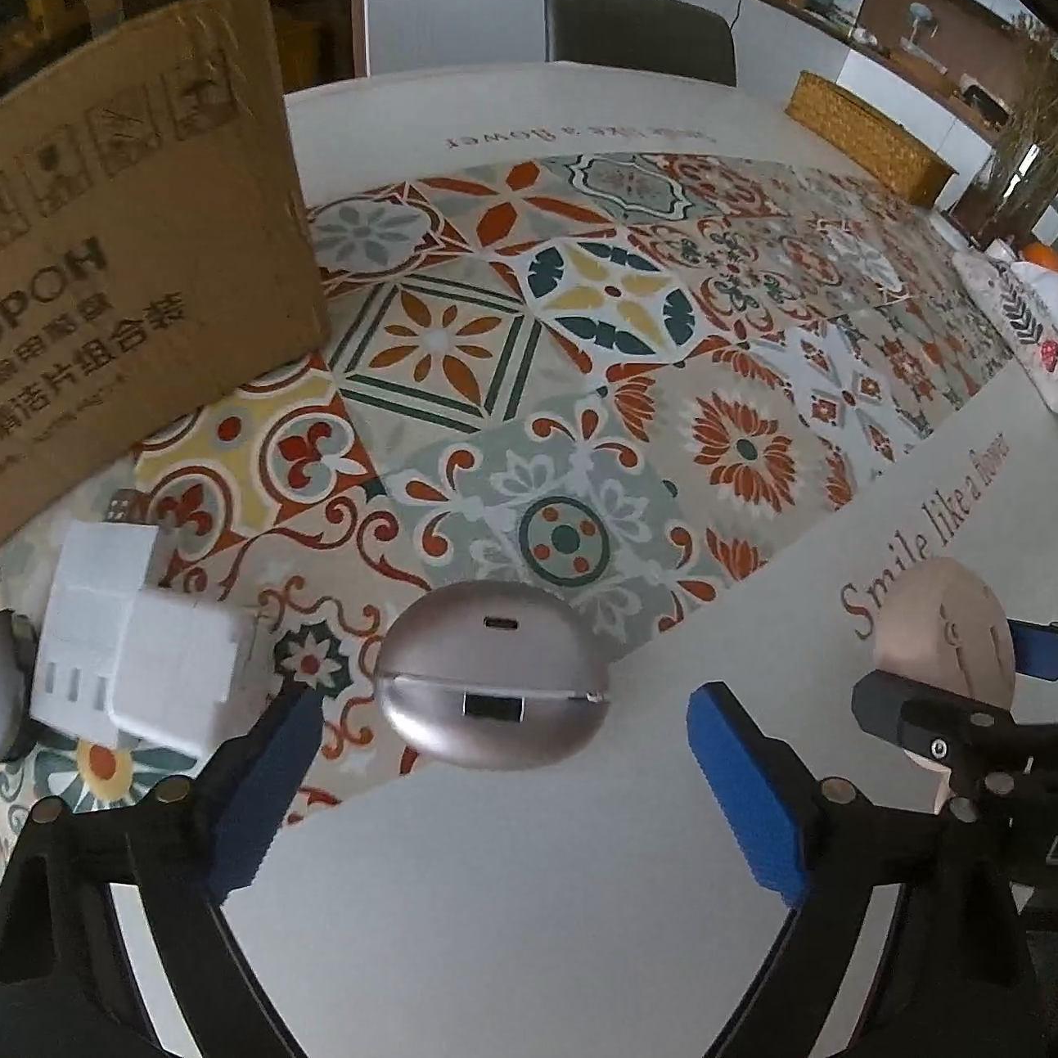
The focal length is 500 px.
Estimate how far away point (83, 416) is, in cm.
13.2
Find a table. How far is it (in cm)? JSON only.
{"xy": [551, 910], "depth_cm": 12.3}
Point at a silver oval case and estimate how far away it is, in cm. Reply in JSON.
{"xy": [493, 673], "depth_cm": 12.0}
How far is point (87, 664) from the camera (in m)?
0.12
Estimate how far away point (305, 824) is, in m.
0.13
